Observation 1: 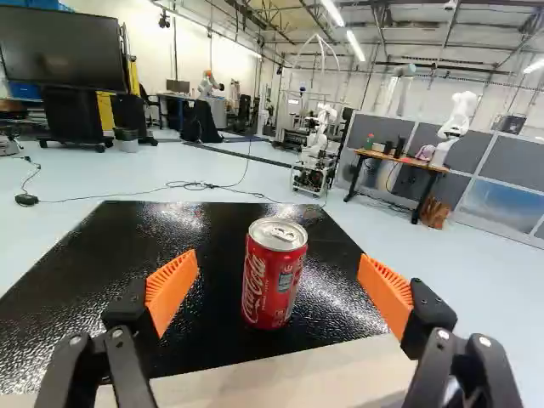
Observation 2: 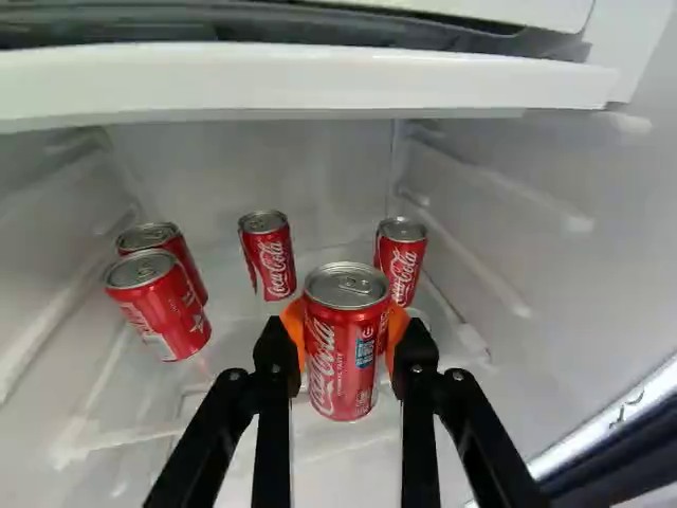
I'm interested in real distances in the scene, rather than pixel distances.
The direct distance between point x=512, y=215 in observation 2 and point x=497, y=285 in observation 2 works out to 0.07 metres.
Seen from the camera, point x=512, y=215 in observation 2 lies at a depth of 0.22 metres.
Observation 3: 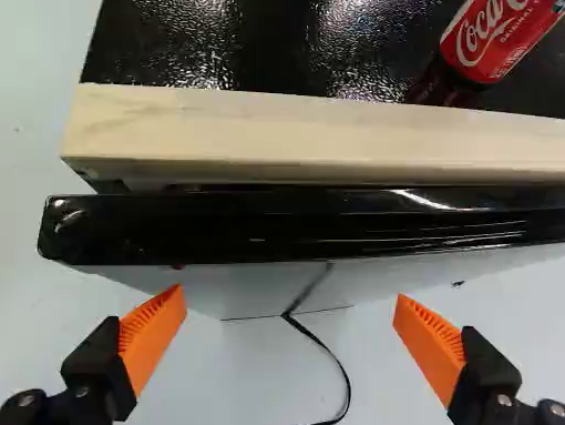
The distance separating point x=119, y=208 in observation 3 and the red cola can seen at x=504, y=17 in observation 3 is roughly 0.26 metres.
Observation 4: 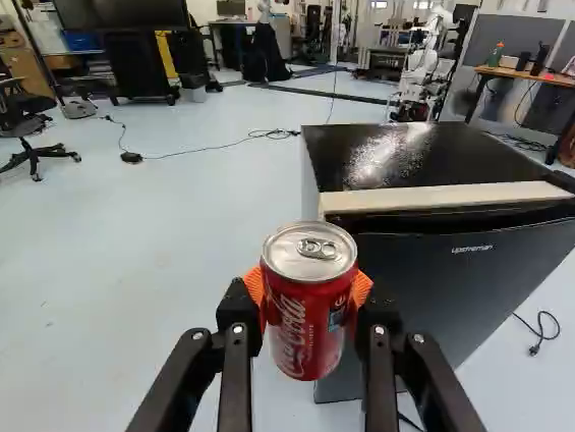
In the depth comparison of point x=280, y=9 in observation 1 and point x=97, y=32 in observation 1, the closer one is point x=97, y=32 in observation 1.
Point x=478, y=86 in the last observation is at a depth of 2.50 metres.
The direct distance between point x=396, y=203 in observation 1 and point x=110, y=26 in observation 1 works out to 4.65 metres.
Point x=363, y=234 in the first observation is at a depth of 2.16 metres.
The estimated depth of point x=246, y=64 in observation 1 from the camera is 7.57 metres.
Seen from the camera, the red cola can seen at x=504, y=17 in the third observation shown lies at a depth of 0.17 metres.
